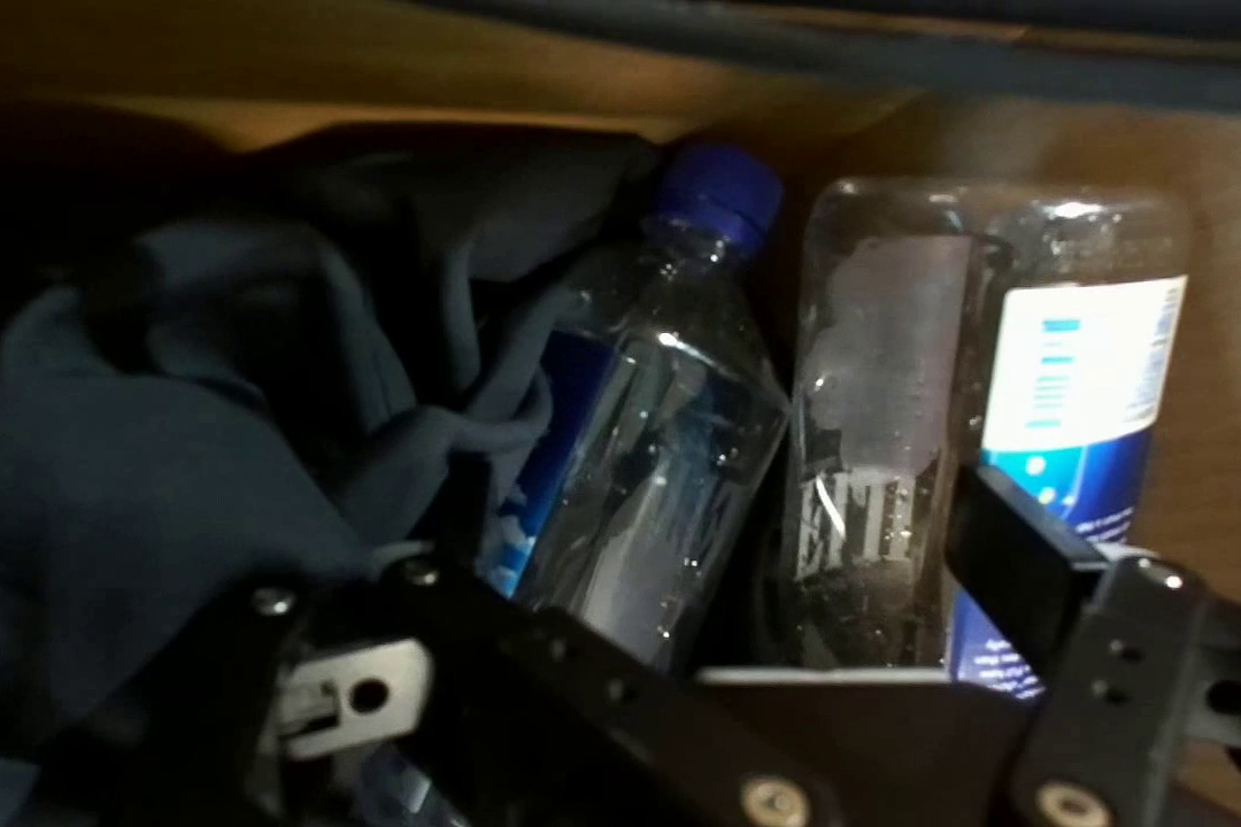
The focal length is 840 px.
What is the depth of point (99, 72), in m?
0.121
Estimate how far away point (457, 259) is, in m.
0.152
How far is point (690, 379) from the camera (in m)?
0.178
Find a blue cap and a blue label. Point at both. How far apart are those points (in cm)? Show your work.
Blue cap: pixel (721, 191), depth ≈ 19.3 cm
Blue label: pixel (578, 357), depth ≈ 17.1 cm
Difference across the image ≈ 5.1 cm
Depth difference = 19.3 − 17.1 = 2.2 cm
Straight-line distance = √(difference across the image² + depth difference²) = √(5.1² + 2.2²) = 5.6 cm
